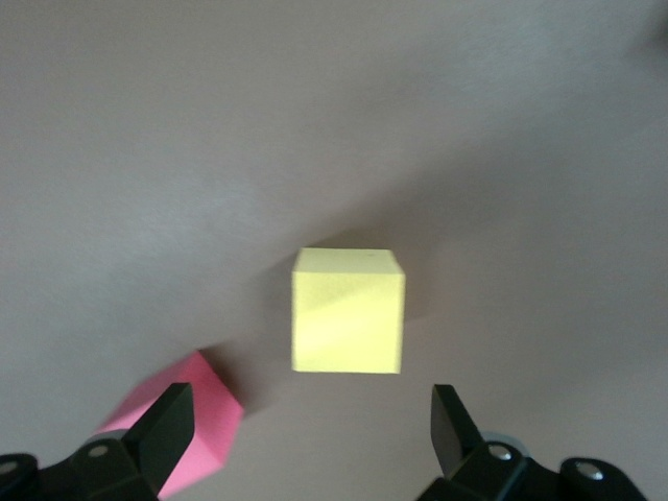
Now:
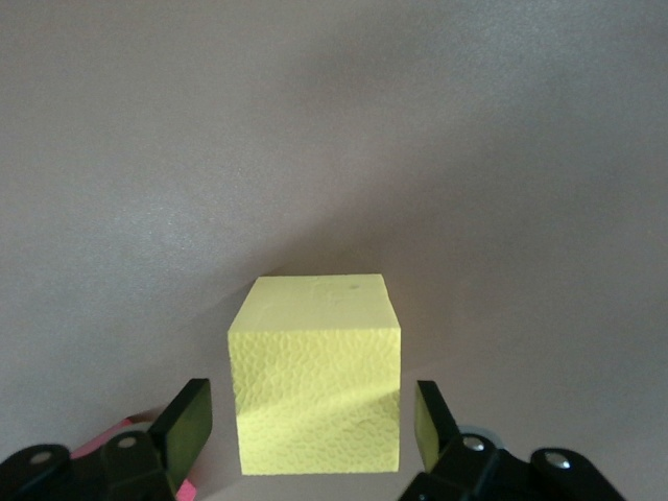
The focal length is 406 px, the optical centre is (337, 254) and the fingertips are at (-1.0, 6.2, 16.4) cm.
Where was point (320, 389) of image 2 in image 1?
[349, 312]
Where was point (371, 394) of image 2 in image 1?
[382, 317]
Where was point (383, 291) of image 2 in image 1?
[392, 258]
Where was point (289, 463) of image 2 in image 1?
[327, 363]
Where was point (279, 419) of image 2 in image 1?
[321, 331]
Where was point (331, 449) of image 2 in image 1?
[355, 354]
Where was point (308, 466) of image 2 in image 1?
[339, 365]
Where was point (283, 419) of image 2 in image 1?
[324, 331]
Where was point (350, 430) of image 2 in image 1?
[367, 341]
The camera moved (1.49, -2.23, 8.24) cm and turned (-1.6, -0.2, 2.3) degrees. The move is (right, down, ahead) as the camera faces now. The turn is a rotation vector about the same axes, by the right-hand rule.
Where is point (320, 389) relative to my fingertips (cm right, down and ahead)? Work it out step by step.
Same point in image 1: (349, 312)
Lens distortion: small
Without the rotation = (349, 312) rotated by (1.6, 0.2, -2.3) degrees = (352, 300)
Shift in y = 300 - 389 = -89 px
Pixels from centre = 300 - 254 = 46 px
Depth = (focal length × move down - pixels from centre × move ahead) / shift = (406 × (-2.23) - 46 × 8.24) / (-89) = (-905.38 - 379.04) / (-89) = -1284.42 / (-89) = 14.4 cm
Right of the camera = (x - centre x) × depth / focal length = (320 - 337) × 14.4 / 406 = -0.6 cm
Down from the camera = (y - centre y) × depth / focal length = (389 - 254) × 14.4 / 406 = 4.8 cm
From the fingertips = (right, down, depth) - fingertips = (-0.6, 4.8, 14.4) - (-1.0, 6.2, 16.4) = (0.4, -1.4, -2.0) cm
Would the fingertips close on that exact spot? maybe
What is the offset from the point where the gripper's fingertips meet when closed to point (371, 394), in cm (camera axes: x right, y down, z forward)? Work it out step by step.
Same point in image 1: (382, 317)
Lens distortion: small
Without the rotation = (382, 317) rotated by (1.6, 0.2, -2.3) degrees = (386, 304)
Shift in y = 304 - 394 = -90 px
Pixels from centre = 304 - 254 = 50 px
Depth = (focal length × move down - pixels from centre × move ahead) / shift = (406 × (-2.23) - 50 × 8.24) / (-90) = (-905.38 - 412) / (-90) = -1317.38 / (-90) = 14.6 cm
Right of the camera = (x - centre x) × depth / focal length = (371 - 337) × 14.6 / 406 = 1.2 cm
Down from the camera = (y - centre y) × depth / focal length = (394 - 254) × 14.6 / 406 = 5.0 cm
From the fingertips = (right, down, depth) - fingertips = (1.2, 5.0, 14.6) - (-1.0, 6.2, 16.4) = (2.2, -1.2, -1.8) cm
Would the fingertips close on that exact spot? maybe
